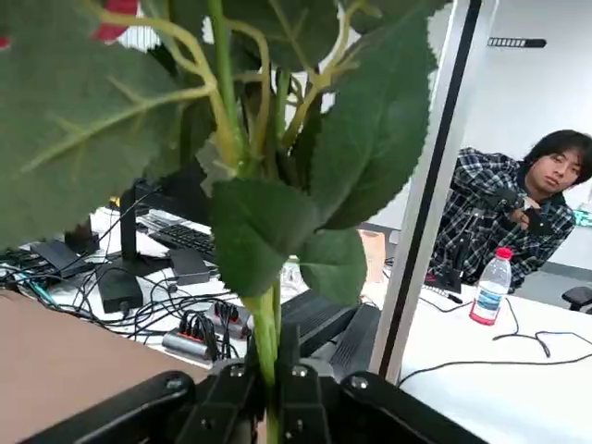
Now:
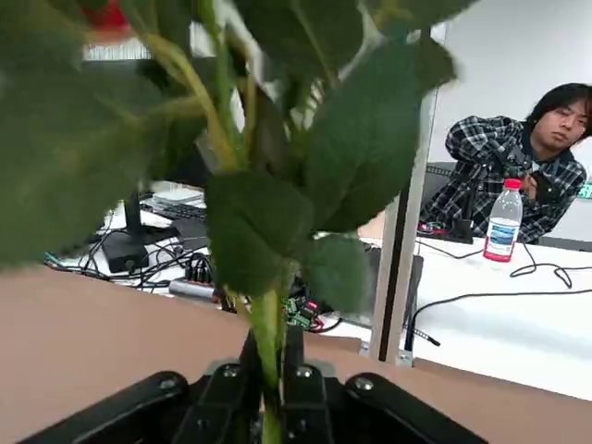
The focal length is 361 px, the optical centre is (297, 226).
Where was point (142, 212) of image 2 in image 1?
[138, 234]
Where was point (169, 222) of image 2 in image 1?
[165, 250]
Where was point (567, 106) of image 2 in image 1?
[561, 153]
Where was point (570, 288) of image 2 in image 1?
[548, 357]
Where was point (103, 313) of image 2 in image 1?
[97, 370]
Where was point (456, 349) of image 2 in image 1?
hidden
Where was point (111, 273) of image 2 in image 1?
[105, 314]
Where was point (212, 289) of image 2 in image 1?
[204, 347]
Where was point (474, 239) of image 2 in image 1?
[463, 286]
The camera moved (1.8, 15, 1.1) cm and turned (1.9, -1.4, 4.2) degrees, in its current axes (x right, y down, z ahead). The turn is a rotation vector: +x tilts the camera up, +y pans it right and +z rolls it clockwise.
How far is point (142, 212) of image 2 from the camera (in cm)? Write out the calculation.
Match in image 1: (138, 234)
Lens distortion: small
With the camera's turn undone = (138, 234) rotated by (-1.9, 1.4, -4.2) degrees = (150, 257)
Shift in y = 257 - 212 = 45 px
Pixels from centre = 257 - 226 = 31 px
Depth = (focal length × move down - pixels from centre × move ahead) / shift = (361 × 15 - 31 × 1.1) / 45 = (5415 - 34.1) / 45 = 5380.9 / 45 = 119.6 cm
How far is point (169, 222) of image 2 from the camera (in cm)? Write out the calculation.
Match in image 1: (165, 250)
Lens distortion: small
With the camera's turn undone = (165, 250) rotated by (-1.9, 1.4, -4.2) degrees = (177, 271)
Shift in y = 271 - 222 = 49 px
Pixels from centre = 271 - 226 = 45 px
Depth = (focal length × move down - pixels from centre × move ahead) / shift = (361 × 15 - 45 × 1.1) / 49 = (5415 - 49.5) / 49 = 5365.5 / 49 = 109.5 cm
